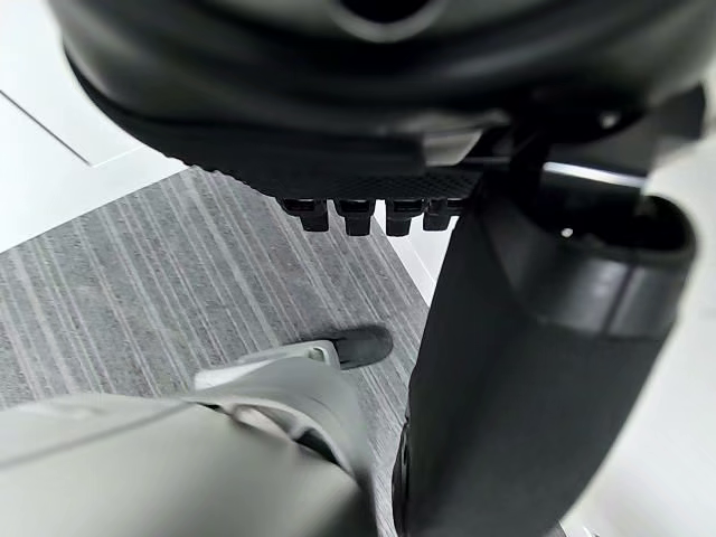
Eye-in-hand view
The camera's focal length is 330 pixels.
The 3D distance between the spot at (55, 243) and the spot at (57, 441) comes to 724 mm.
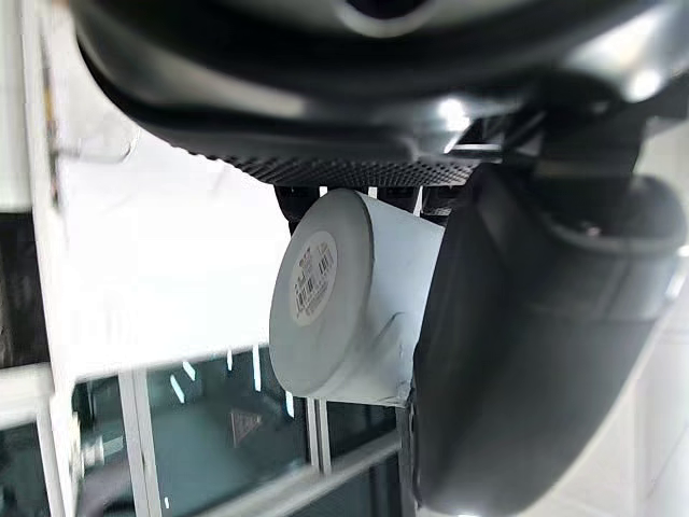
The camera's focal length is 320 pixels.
The 3D distance between the spot at (334, 181) and the spot at (396, 157) comes to 35 mm.
